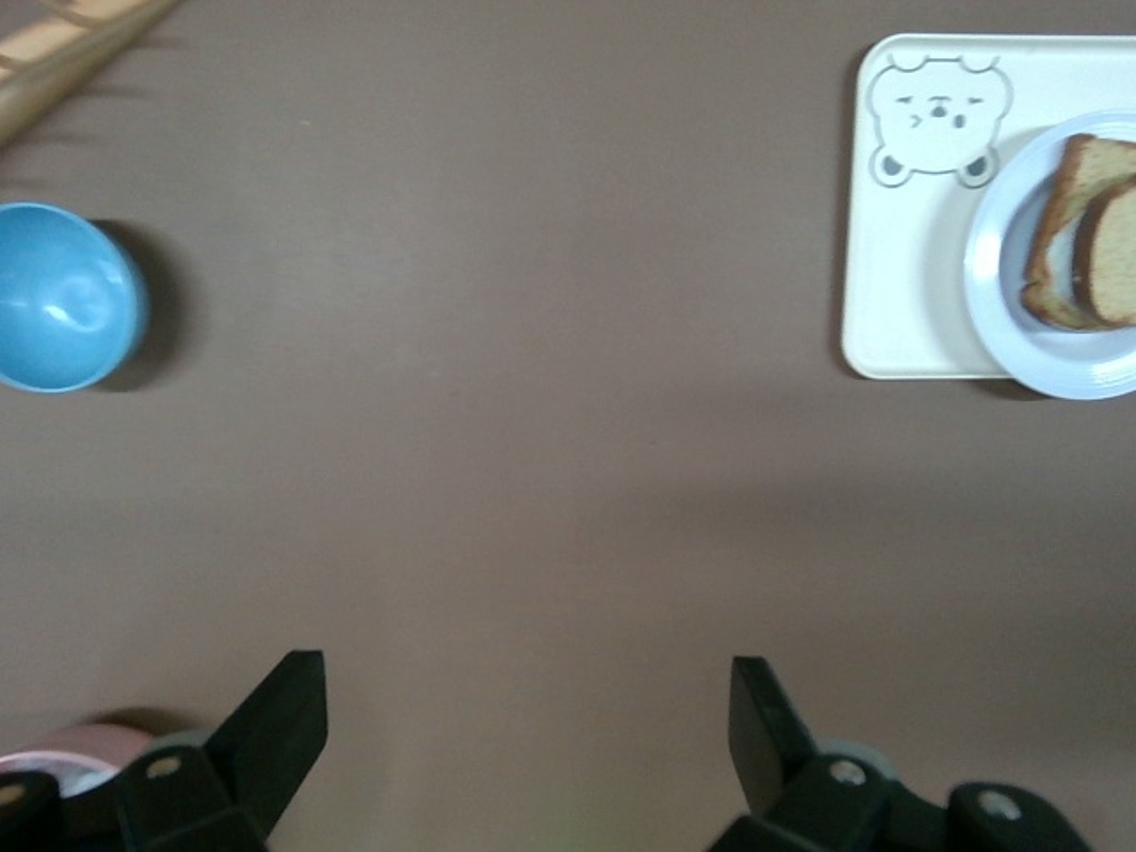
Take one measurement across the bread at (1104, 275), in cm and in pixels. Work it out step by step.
True size ~ 9.5 cm
Edges: (1104, 192), (1104, 323)
Size in the image = 323 - 192 = 131 px
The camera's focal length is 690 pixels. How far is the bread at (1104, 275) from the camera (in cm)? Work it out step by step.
Depth = focal length * true size / size in the image = 690 * 9.5 / 131 = 50.0 cm
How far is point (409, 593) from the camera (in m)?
0.60
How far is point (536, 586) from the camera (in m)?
0.60
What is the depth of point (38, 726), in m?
0.60
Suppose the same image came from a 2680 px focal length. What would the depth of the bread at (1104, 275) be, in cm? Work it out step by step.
Depth = focal length * true size / size in the image = 2680 * 9.5 / 131 = 194.4 cm
